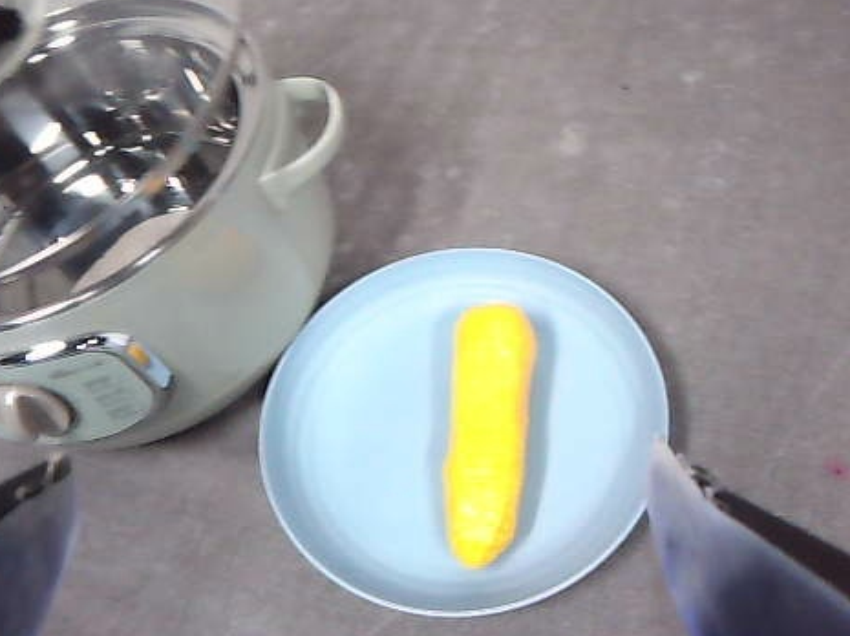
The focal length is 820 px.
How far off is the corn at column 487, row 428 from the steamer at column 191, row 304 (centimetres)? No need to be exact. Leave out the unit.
15
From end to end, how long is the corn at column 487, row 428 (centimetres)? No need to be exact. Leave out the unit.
13
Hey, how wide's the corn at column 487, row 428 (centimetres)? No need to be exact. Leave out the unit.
4
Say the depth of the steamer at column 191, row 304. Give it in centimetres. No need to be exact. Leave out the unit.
38
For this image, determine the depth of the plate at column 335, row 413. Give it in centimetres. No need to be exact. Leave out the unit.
44
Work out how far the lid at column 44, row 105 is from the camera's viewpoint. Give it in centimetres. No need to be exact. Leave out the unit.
50
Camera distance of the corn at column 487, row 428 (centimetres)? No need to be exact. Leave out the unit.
38
